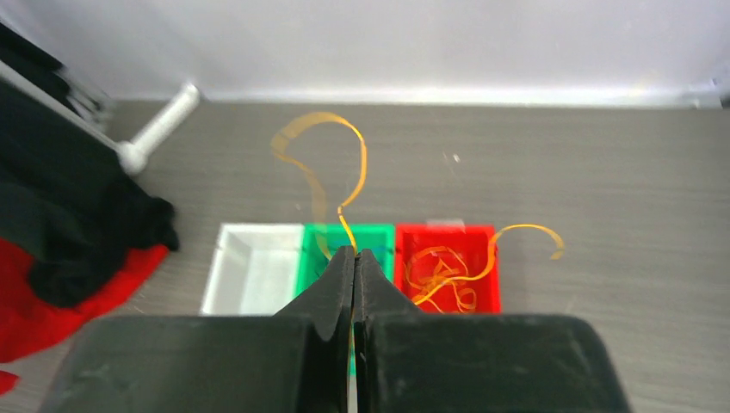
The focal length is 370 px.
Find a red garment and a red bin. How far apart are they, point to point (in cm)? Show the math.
Red garment: pixel (36, 324), depth ~ 53.0 cm
Red bin: pixel (439, 249), depth ~ 50.2 cm
Difference across the image ~ 58.4 cm
Depth difference = 53.0 - 50.2 = 2.8 cm
Total distance = sqrt(difference across the image**2 + depth difference**2) = sqrt(58.4**2 + 2.8**2) = 58.5 cm
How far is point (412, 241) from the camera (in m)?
0.479
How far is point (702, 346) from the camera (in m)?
0.425
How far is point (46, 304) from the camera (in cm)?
56.0
